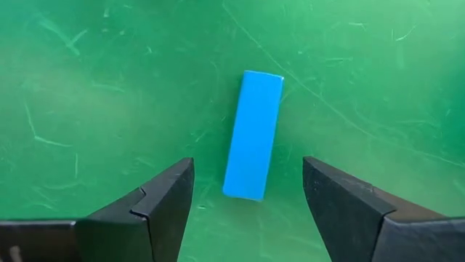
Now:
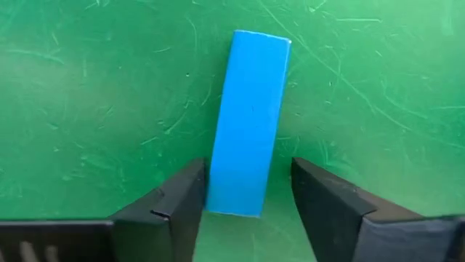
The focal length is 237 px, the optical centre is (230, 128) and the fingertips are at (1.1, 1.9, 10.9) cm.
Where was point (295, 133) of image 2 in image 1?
[289, 141]
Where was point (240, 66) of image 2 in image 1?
[248, 95]
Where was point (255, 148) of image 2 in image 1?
[258, 152]
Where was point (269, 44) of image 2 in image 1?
[268, 80]
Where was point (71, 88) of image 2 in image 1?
[131, 110]
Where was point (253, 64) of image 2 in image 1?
[257, 94]
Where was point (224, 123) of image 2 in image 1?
[237, 133]
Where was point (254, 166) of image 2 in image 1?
[257, 164]
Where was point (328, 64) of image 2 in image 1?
[313, 90]
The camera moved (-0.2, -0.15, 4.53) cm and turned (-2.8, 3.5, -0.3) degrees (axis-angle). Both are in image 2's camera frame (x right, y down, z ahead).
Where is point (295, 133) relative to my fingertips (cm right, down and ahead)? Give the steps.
Same point in image 1: (289, 141)
Lens distortion: small
With the camera's turn undone = (289, 141) rotated by (2.8, -3.5, 0.3) degrees = (274, 130)
Parallax in x = 274 − 295 = -21 px
Pixels from centre = 274 − 230 = 44 px
Depth = (focal length × move right − pixels from centre × move ahead) ÷ parallax = (237 × (-0.2) − 44 × 4.53) ÷ (-21) = (-47.4 − 199.32) ÷ (-21) = -246.72 ÷ (-21) = 11.7 cm
Right of the camera = (x − centre x) × depth ÷ focal length = (295 − 230) × 11.7 ÷ 237 = 3.2 cm
Down from the camera = (y − centre y) × depth ÷ focal length = (133 − 128) × 11.7 ÷ 237 = 0.2 cm
From the fingertips = (right, down, depth) − fingertips = (3.2, 0.2, 11.7) − (1.1, 1.9, 10.9) = (2.1, -1.7, 0.8) cm
If I closed now, would that point be between the fingertips? maybe
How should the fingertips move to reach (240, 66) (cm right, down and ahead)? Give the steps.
Same point in image 1: (248, 95)
Lens distortion: small
With the camera's turn undone = (248, 95) rotated by (2.8, -3.5, 0.3) degrees = (234, 83)
Parallax in y = 83 − 66 = 17 px
Pixels from centre = 83 − 128 = -45 px
Depth = (focal length × move down − pixels from centre × move ahead) ÷ parallax = (237 × (-0.15) − (-45) × 4.53) ÷ 17 = (-35.55 − (-203.85)) ÷ 17 = 168.3 ÷ 17 = 9.9 cm
Right of the camera = (x − centre x) × depth ÷ focal length = (240 − 230) × 9.9 ÷ 237 = 0.4 cm
Down from the camera = (y − centre y) × depth ÷ focal length = (66 − 128) × 9.9 ÷ 237 = -2.6 cm
From the fingertips = (right, down, depth) − fingertips = (0.4, -2.6, 9.9) − (1.1, 1.9, 10.9) = (-0.7, -4.5, -1.0) cm
If I closed now, would that point be between the fingertips? no
